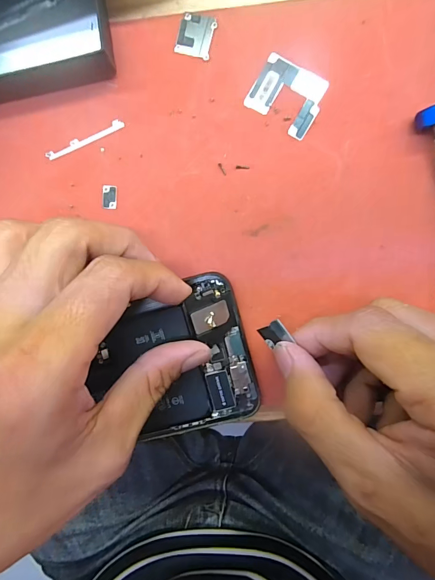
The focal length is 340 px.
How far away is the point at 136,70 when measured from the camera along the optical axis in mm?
169

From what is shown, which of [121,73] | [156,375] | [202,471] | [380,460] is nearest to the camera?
[380,460]

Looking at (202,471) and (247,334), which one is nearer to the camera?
(247,334)

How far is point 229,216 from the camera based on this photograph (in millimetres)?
174

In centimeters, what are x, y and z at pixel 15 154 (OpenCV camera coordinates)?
(-10.3, -6.9, 17.6)

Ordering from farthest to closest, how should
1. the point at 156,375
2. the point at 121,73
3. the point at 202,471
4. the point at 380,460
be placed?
the point at 202,471 > the point at 121,73 > the point at 156,375 > the point at 380,460

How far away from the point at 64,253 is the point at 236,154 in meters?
0.096

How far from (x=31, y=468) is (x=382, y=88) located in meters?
0.207

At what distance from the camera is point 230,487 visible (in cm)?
36.5

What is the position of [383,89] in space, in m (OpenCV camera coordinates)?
(0.078, -0.094, 0.161)

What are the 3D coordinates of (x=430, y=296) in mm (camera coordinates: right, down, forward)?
(107, 3, 172)

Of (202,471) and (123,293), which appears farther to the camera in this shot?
(202,471)

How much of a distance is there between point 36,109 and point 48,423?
0.511 ft

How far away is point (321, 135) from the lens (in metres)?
0.166

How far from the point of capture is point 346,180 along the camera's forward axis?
168mm

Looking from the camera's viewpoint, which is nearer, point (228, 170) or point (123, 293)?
point (123, 293)

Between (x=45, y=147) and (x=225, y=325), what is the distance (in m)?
0.129

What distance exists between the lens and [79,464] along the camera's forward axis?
0.119 metres

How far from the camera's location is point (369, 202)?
168mm

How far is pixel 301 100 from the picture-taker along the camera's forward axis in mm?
165

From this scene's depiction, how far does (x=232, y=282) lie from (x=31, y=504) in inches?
4.69

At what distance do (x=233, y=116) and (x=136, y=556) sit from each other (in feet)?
1.181

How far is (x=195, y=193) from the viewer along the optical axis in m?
0.174
